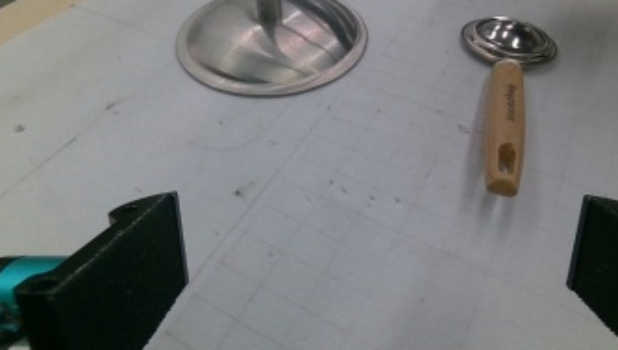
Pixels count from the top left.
the spot at pixel [300, 312] depth from viewpoint ... 18.7 cm
estimated depth of the spot at pixel [226, 56] ... 30.4 cm
the spot at pixel [91, 313] depth value ... 6.3 cm
the spot at pixel [322, 82] farther than the spot at pixel [387, 319] by ... 10.2 cm
farther item, the spot at pixel [302, 21] vs the spot at pixel [411, 91] ... The spot at pixel [302, 21]
